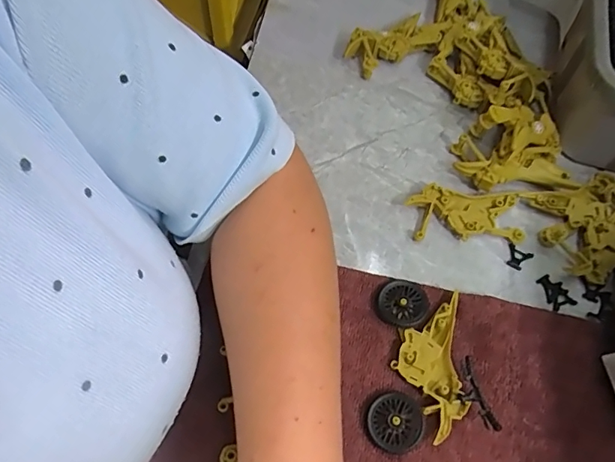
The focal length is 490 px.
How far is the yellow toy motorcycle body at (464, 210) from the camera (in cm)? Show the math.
Opposite edges: (404, 201), (514, 205)
Actual size ≈ 9.2 cm
Size in the image = √((514 - 404)² + (205 - 201)²) = 110 px
Depth = focal length · actual size / size in the image = 490 · 9.2 / 110 = 41.0 cm
